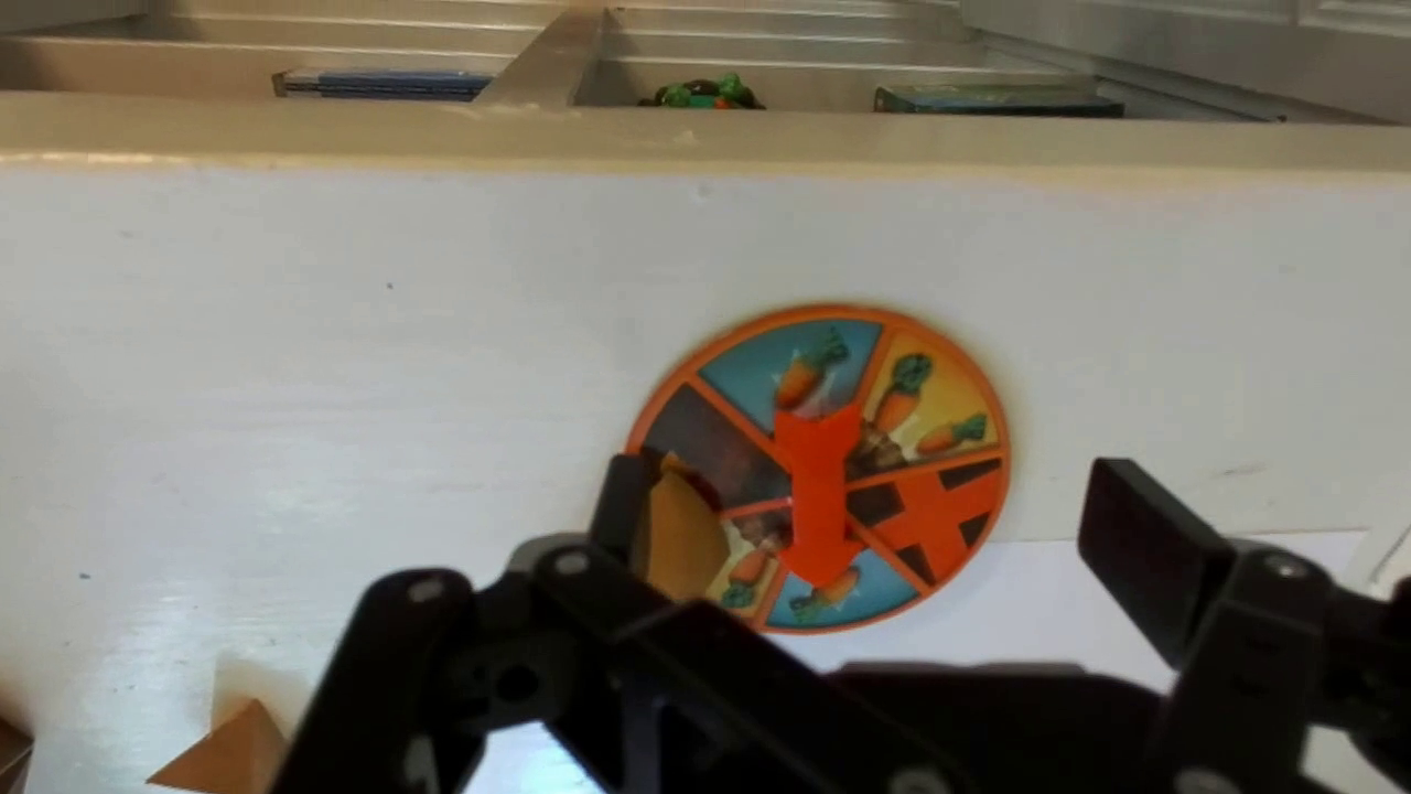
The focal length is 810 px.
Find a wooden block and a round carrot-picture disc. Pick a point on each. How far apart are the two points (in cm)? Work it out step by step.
Wooden block: at (684, 534), depth ≈ 19.0 cm
Round carrot-picture disc: at (926, 508), depth ≈ 20.8 cm
Difference across the image ≈ 6.2 cm
Depth difference = 20.8 − 19.0 = 1.8 cm
Straight-line distance = √(difference across the image² + depth difference²) = √(6.2² + 1.8²) = 6.5 cm
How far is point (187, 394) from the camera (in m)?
0.17
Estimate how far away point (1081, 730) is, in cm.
8.7
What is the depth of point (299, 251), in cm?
16.2
